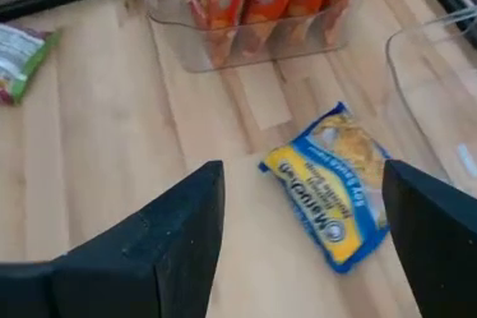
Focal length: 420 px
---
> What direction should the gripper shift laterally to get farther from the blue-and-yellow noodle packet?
left
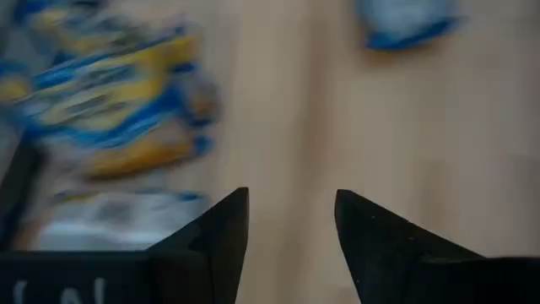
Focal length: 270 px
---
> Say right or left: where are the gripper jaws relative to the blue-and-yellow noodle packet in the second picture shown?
left
